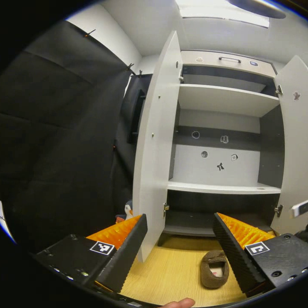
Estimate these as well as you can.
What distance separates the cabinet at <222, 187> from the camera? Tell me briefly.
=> The estimated depth of the cabinet at <222, 187> from the camera is 17.5 in.
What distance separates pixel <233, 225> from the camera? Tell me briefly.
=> The estimated depth of pixel <233, 225> from the camera is 3.7 in.
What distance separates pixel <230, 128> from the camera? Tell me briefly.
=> The estimated depth of pixel <230, 128> from the camera is 26.3 in.
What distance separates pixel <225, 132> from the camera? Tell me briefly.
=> The estimated depth of pixel <225, 132> from the camera is 26.6 in.
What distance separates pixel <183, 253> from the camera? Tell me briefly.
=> The estimated depth of pixel <183, 253> from the camera is 15.7 in.
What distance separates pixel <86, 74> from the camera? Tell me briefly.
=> The estimated depth of pixel <86, 74> from the camera is 26.0 in.
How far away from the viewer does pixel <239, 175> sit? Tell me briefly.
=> Measured from the camera, pixel <239, 175> is 25.4 in away.
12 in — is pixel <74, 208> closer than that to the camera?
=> no
